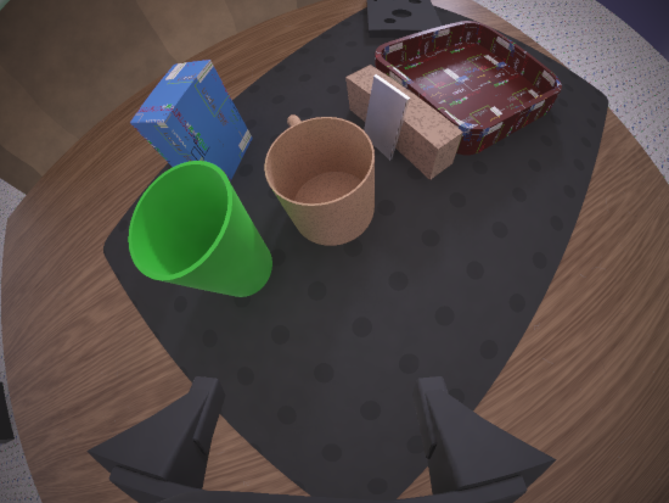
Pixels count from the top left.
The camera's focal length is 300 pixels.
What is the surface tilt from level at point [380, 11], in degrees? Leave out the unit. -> 0
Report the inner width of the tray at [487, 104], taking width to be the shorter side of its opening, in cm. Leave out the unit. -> 15.9
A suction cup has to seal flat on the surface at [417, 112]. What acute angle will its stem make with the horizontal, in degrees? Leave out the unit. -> 90
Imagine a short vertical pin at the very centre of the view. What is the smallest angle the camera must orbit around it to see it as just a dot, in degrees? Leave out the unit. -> 21
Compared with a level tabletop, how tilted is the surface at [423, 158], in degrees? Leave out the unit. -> 90
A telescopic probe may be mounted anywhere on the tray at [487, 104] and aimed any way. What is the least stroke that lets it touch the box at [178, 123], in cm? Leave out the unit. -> 16.8
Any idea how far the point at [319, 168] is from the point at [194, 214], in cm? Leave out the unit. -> 12.8
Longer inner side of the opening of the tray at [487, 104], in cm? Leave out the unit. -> 18.8
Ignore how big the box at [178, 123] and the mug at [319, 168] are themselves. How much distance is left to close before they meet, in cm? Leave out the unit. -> 6.7
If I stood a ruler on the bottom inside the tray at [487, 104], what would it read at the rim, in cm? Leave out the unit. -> 3.6
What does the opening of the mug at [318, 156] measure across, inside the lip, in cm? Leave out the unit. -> 7.9
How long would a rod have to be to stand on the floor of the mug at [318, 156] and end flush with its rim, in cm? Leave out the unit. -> 7.6
